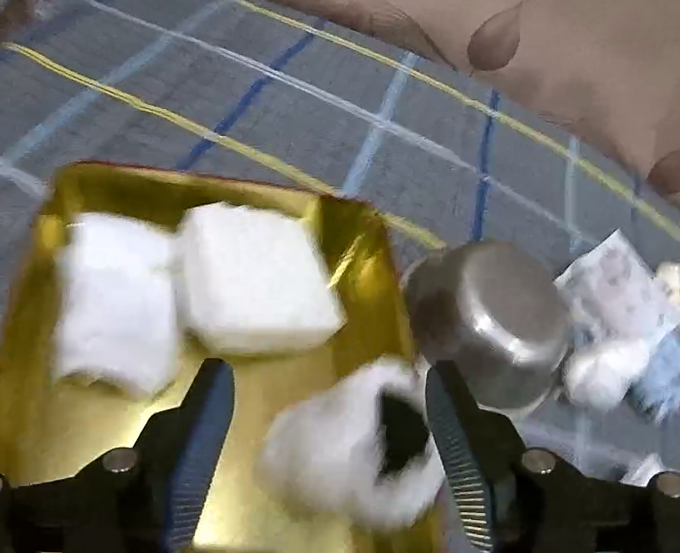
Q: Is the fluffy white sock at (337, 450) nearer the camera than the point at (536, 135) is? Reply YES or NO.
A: YES
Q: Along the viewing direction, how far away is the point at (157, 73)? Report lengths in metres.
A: It's 0.336 metres away.
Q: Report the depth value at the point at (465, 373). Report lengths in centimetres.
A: The camera is 25.5 centimetres from the point at (465, 373).
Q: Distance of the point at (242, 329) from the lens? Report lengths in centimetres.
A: The point at (242, 329) sits about 20.1 centimetres away.
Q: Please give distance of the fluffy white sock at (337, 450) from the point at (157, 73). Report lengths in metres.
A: About 0.320 metres.
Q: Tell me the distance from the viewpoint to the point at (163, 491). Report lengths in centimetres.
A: Approximately 7.2 centimetres.
